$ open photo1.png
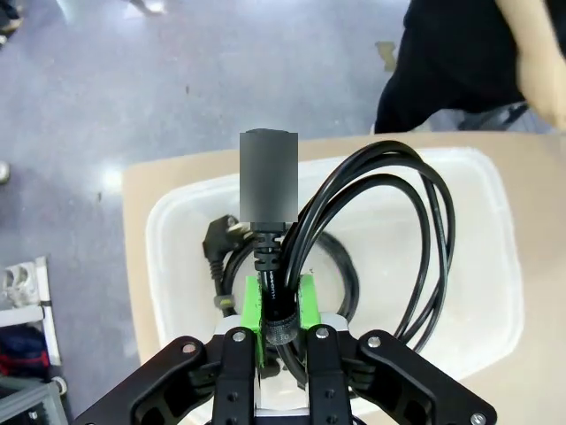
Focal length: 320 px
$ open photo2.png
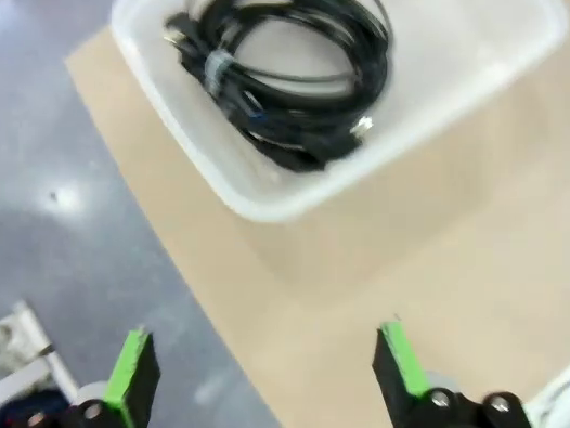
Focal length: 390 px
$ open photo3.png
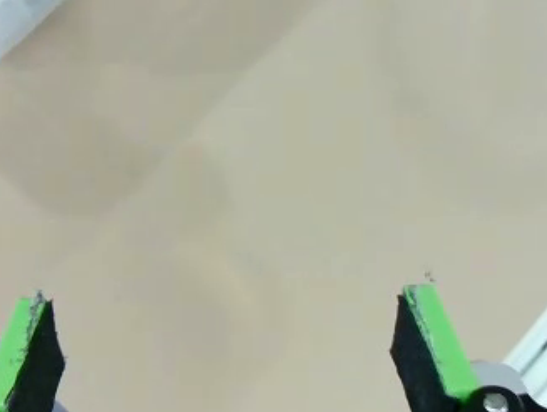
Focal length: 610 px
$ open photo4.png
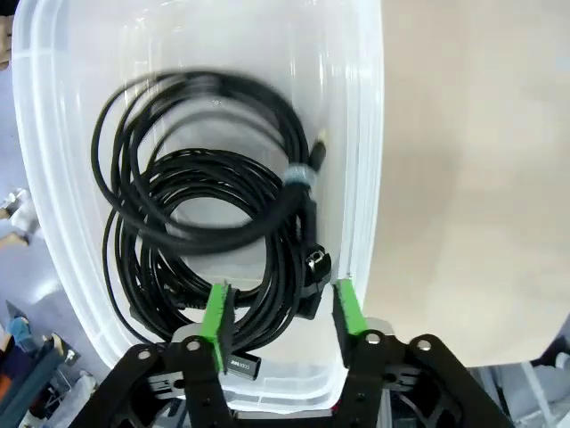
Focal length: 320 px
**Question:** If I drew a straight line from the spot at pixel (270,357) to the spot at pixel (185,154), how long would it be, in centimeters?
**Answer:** 27

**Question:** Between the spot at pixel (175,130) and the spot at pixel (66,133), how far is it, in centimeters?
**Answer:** 9

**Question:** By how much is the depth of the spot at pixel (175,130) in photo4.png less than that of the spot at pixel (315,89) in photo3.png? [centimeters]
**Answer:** 9

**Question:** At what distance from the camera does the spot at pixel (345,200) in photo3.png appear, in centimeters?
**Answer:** 34

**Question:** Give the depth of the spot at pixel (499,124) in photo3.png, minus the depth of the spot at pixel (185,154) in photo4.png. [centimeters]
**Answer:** 12

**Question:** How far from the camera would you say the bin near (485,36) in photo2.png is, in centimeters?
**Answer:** 35

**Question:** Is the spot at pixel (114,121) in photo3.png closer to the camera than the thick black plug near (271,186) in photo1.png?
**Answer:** Nope.

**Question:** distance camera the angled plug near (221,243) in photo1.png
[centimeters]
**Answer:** 31

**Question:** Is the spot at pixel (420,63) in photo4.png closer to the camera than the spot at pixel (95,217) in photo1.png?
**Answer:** Yep.

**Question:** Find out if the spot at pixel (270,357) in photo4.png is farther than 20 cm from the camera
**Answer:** Yep.

